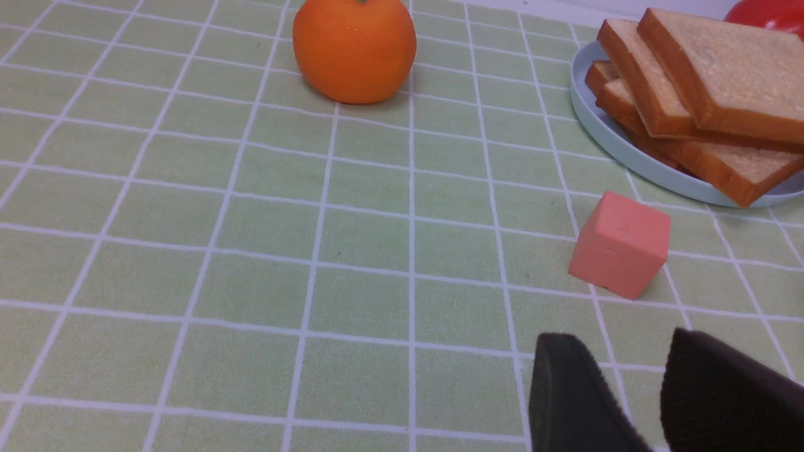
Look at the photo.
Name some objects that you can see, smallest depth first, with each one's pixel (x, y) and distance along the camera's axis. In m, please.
1. pink cube: [624, 244], 0.276 m
2. bread slice: [743, 174], 0.330 m
3. bread slice: [663, 113], 0.333 m
4. orange fruit: [351, 51], 0.334 m
5. bread slice: [734, 79], 0.342 m
6. light blue plate: [603, 129], 0.377 m
7. bread slice: [600, 73], 0.416 m

